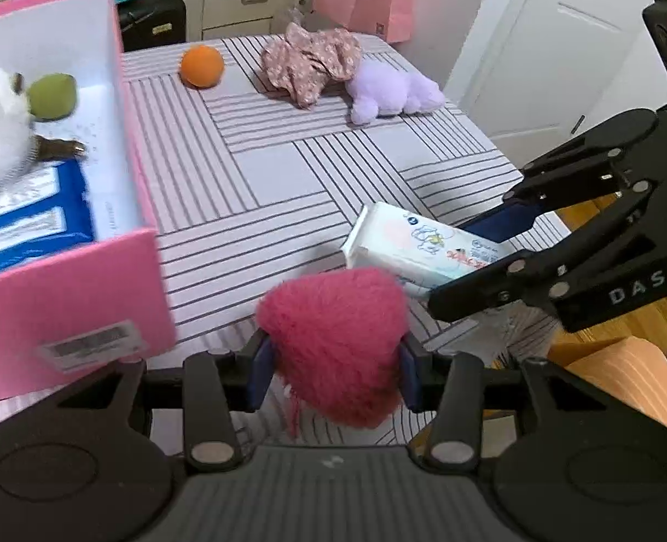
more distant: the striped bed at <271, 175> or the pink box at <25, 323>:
the striped bed
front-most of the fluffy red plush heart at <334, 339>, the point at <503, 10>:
the fluffy red plush heart at <334, 339>
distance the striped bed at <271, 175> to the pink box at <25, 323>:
8 inches
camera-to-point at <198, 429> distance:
3 inches
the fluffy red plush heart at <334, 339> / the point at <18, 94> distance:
12 inches
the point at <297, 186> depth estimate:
12 inches
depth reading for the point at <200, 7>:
38 inches
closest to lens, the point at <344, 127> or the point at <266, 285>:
the point at <266, 285>
